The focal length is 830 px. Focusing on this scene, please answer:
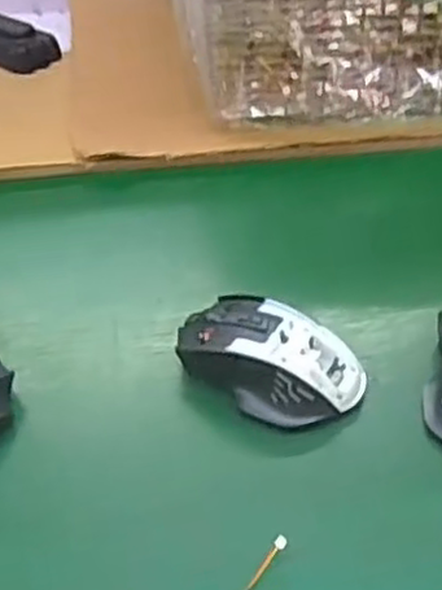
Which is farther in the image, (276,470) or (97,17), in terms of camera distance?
(97,17)

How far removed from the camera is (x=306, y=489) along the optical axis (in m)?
0.468

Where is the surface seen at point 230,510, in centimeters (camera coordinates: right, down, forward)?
(0.5, 12.2, 46.6)

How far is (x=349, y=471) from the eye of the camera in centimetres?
47.3

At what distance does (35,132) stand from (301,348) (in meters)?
0.330

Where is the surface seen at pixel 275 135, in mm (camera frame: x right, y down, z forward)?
(45, -125, 673)

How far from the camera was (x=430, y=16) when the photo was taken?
25.79 inches

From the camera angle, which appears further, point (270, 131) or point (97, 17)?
point (97, 17)

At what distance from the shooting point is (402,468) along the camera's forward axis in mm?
469

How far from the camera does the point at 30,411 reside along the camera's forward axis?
1.687ft

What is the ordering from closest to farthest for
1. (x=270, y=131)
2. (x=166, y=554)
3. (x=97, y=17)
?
(x=166, y=554) → (x=270, y=131) → (x=97, y=17)

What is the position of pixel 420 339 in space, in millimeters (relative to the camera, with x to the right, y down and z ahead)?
(130, 29, 532)

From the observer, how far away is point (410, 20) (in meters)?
0.648

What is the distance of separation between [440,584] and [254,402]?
0.487ft

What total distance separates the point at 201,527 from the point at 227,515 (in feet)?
0.051

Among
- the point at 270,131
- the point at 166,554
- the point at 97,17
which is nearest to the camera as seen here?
the point at 166,554

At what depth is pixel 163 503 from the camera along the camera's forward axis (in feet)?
1.552

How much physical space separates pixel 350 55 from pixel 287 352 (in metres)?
0.270

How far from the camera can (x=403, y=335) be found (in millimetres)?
539

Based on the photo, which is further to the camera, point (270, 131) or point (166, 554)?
point (270, 131)

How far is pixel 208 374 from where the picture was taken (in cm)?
52.1

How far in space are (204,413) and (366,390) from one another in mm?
100

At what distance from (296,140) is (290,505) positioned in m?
0.320
